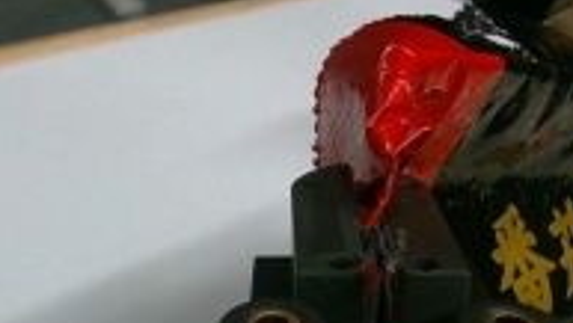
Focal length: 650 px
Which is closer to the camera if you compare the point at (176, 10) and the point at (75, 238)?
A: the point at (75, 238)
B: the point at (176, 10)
A
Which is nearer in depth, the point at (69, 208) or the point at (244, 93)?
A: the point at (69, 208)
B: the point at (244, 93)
A
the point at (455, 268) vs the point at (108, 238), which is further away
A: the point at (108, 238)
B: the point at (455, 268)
A
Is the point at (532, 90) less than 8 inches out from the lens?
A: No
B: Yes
B
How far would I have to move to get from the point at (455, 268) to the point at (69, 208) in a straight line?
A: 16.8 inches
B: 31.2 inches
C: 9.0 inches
C
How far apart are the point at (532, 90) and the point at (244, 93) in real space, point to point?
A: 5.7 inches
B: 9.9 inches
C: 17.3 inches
B
